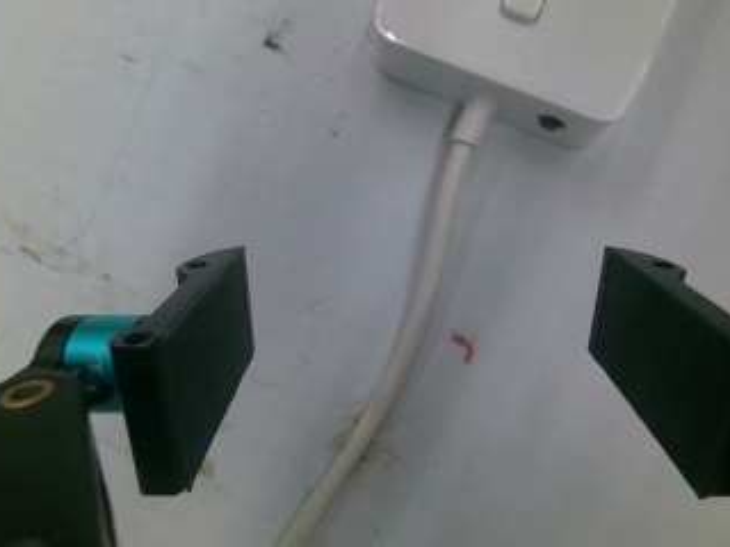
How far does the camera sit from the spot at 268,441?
18.9 cm.
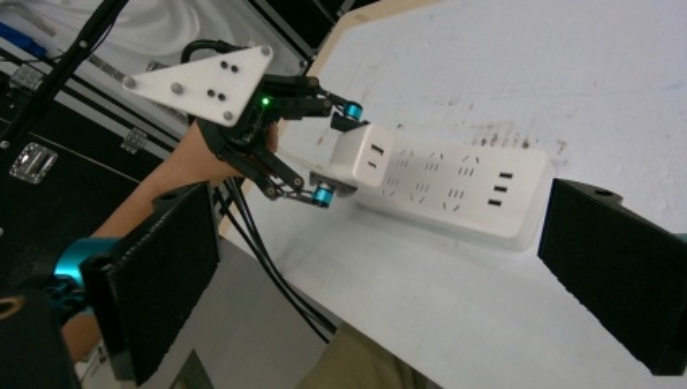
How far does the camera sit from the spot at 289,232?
53.8 cm.
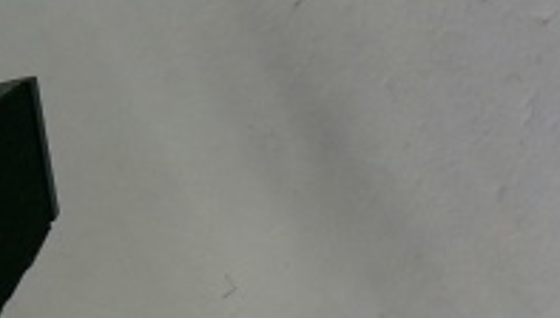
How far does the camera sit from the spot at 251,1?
18.9 cm.
